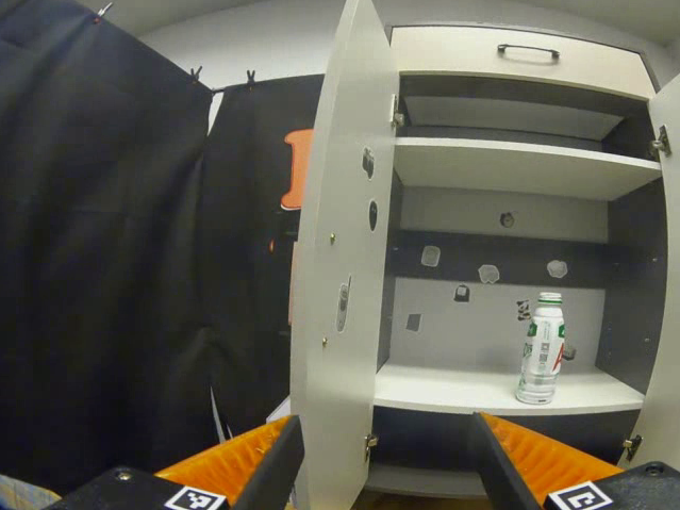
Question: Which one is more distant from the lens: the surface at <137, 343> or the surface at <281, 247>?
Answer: The surface at <281, 247>.

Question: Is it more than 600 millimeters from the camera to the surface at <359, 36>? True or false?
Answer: False.

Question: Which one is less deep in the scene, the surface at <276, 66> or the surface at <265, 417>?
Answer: The surface at <265, 417>.

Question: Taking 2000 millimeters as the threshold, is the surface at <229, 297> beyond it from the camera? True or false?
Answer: False.

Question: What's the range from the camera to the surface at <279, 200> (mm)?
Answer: Around 1082 millimeters.

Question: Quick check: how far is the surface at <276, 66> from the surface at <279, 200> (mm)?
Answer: Around 711 millimeters.

